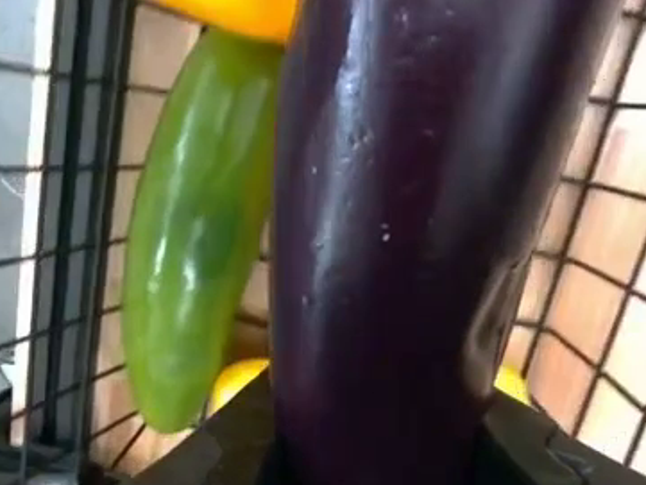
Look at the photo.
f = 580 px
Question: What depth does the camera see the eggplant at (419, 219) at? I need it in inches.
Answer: Its depth is about 2.5 inches.

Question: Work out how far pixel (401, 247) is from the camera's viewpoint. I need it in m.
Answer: It's 0.065 metres away.

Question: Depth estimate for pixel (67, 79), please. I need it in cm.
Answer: 22.0 centimetres, roughly.

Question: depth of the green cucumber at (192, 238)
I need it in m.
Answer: Roughly 0.201 metres.

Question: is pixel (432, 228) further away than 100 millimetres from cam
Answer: no

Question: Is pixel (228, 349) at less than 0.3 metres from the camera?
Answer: yes

